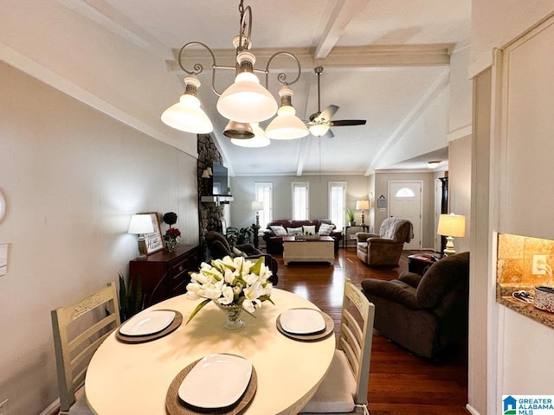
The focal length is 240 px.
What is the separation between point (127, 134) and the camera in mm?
2598

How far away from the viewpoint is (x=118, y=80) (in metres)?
2.40

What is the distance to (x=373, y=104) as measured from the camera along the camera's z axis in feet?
14.5

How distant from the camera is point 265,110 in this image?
1.21 metres

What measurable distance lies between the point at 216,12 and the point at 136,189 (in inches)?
79.3

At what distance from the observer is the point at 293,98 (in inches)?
162

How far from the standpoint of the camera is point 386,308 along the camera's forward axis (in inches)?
96.6

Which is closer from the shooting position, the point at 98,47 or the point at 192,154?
the point at 98,47

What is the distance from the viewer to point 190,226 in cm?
437

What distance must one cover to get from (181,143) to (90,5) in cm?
206

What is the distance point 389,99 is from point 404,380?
13.8ft

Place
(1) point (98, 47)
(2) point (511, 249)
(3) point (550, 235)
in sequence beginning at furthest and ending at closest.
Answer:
(1) point (98, 47), (2) point (511, 249), (3) point (550, 235)

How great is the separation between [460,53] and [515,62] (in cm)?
223

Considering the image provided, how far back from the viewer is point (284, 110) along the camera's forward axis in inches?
60.5

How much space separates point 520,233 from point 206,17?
119 inches

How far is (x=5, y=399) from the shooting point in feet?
4.66

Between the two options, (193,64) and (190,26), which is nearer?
(190,26)

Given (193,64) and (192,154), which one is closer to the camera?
(193,64)

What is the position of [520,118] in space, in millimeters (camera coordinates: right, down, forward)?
(1371, -504, 1344)

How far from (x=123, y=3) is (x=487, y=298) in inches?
144

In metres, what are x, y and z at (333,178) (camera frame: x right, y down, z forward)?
(1.92, -0.98, 8.07)

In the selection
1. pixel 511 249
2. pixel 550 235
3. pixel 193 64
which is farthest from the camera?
pixel 193 64

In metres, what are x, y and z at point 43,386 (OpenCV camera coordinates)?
(-1.61, 1.23, 1.65)
